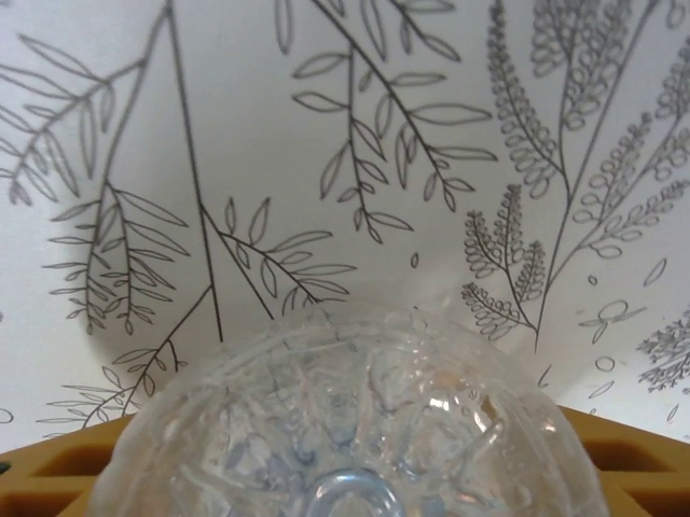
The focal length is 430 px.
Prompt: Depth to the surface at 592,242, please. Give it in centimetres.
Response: Approx. 7.1 centimetres

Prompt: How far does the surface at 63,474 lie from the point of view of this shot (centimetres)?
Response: Approx. 6.7 centimetres

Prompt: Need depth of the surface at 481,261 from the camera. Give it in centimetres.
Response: Approx. 7.2 centimetres

